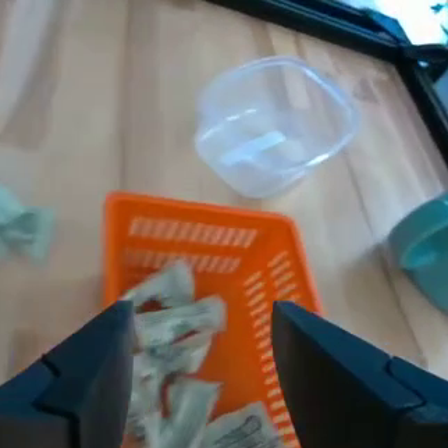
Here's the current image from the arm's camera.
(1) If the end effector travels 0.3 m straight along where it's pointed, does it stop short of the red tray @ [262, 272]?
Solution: no
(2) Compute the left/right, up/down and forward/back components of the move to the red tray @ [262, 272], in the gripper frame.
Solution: right by 0.05 m, then down by 0.05 m, then forward by 0.16 m
